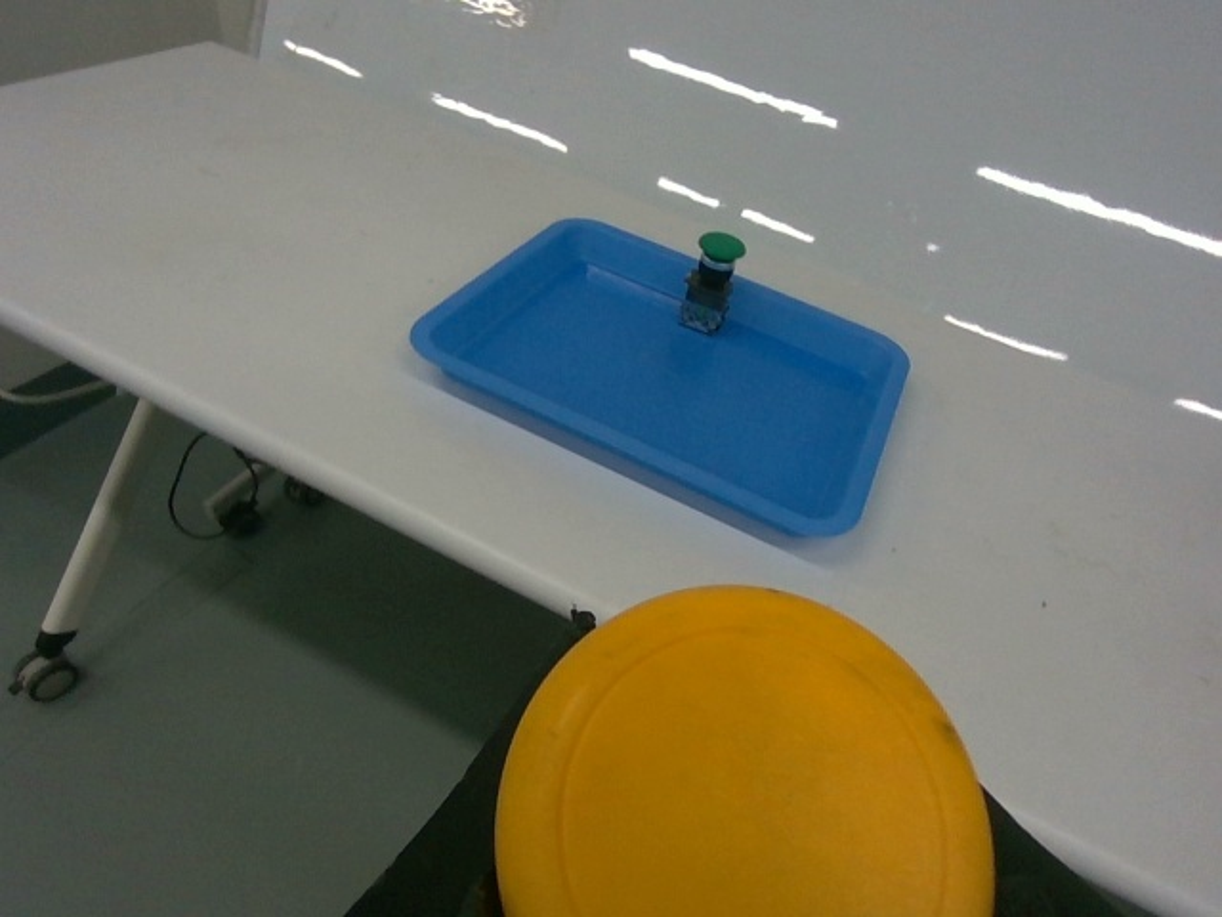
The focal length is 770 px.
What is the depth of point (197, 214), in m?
0.647
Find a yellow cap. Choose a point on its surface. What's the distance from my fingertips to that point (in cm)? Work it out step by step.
Where the fingertips would meet: at (690, 646), depth ≈ 10.1 cm
Yellow cap: at (732, 753), depth ≈ 6.2 cm
Ahead = object depth - fingertip depth = 6.2 - 10.1 = -3.9 cm
Right of the fingertips ≈ 0.0 cm
Down from the fingertips ≈ 0.0 cm
Straight-line distance = √(ahead² + right² + down²) = √((-3.9)² + 0.0² + 0.0²) = 3.9 cm
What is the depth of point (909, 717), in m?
0.065
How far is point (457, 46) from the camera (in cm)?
82.2
